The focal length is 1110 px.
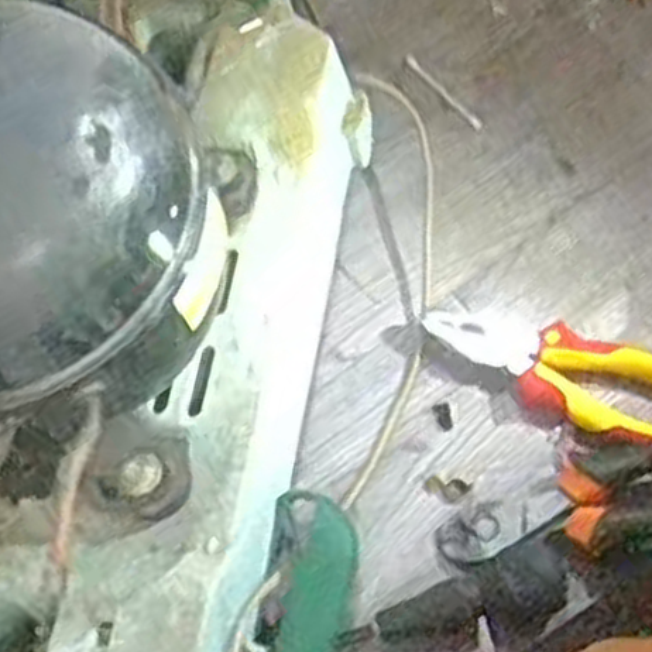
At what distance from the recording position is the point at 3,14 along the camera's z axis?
1.470 ft

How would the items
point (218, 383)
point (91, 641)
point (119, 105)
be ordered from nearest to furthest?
point (119, 105) → point (91, 641) → point (218, 383)

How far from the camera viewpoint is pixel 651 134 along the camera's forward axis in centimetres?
64.2

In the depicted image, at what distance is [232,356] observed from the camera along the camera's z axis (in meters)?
0.57

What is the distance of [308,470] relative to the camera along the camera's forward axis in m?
0.61

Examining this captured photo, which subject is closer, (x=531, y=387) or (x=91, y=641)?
(x=91, y=641)

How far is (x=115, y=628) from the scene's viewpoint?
0.51 metres

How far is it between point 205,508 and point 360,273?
0.599ft

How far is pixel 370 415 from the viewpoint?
617 millimetres

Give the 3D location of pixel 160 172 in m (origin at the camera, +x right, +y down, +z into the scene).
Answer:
(-0.064, -0.060, 0.439)

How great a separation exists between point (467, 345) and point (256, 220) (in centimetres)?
13.3

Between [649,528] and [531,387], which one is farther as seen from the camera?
[531,387]

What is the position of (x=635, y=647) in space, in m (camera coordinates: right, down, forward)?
(0.092, 0.095, 0.326)

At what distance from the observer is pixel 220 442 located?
0.55 meters

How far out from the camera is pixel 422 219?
64.8 centimetres

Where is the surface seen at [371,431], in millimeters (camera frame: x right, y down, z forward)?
(26, 57, 614)

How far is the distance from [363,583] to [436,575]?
0.04 m

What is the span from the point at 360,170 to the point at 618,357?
204 millimetres

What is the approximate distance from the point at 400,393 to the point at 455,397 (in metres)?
0.03

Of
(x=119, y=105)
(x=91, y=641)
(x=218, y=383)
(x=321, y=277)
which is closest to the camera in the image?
(x=119, y=105)

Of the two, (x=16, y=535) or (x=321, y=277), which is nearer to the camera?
(x=16, y=535)

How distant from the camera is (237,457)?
1.780 feet

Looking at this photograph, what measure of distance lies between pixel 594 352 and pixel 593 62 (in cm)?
19.9
